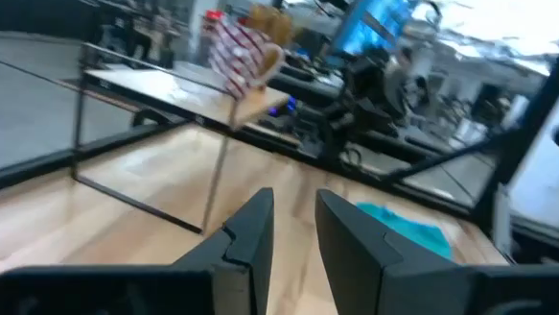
What's the along-axis gap between the gripper tips and the mug?
Answer: about 39.8 centimetres
Does the ray from the fingers go within 4.6 centimetres of the mug? (Y/N)
Answer: N
